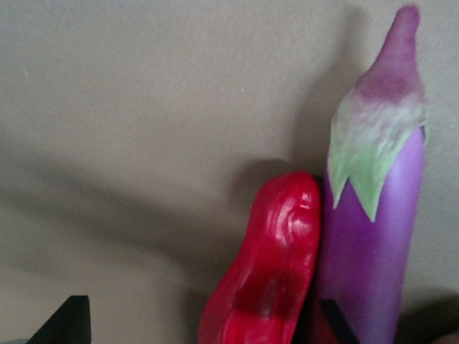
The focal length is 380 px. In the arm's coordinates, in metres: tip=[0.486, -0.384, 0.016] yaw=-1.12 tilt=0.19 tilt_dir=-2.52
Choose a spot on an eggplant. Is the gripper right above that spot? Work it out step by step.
Eggplant: at (373, 231)
Where the gripper would land: (203, 321)
Gap right in the picture ≈ 0.062 m
Gap up in the picture ≈ 0.049 m
Picture right, in the arm's axes = (cos(yaw), sin(yaw)) = (cos(-1.12), sin(-1.12)) = (0.436, -0.900)
Picture up, in the arm's axes = (-sin(yaw), cos(yaw)) = (0.900, 0.436)
Move = gap right × picture right + gap up × picture up = 0.062 × (0.436, -0.900) + 0.049 × (0.900, 0.436) = (0.071, -0.034) m
New position = tip + move = (0.486, -0.384) + (0.071, -0.034) = (0.557, -0.418) m
Length of the move = √(0.071² + (-0.034)²) = 0.079 m
Lined up (within 0.02 m)? 0.079 ≥ 0.02, so no
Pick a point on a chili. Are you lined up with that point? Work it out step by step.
Chili: at (264, 310)
Where the gripper would land: (203, 321)
Gap right in the picture ≈ 0.025 m
Gap up in the picture ≈ 0.011 m
Picture right, in the arm's axes = (cos(yaw), sin(yaw)) = (cos(-1.12), sin(-1.12)) = (0.436, -0.900)
Picture up, in the arm's axes = (-sin(yaw), cos(yaw)) = (0.900, 0.436)
Move = gap right × picture right + gap up × picture up = 0.025 × (0.436, -0.900) + 0.011 × (0.900, 0.436) = (0.021, -0.018) m
New position = tip + move = (0.486, -0.384) + (0.021, -0.018) = (0.507, -0.402) m
Length of the move = √(0.021² + (-0.018)²) = 0.028 m
Lined up (within 0.02 m)? 0.028 ≥ 0.02, so no
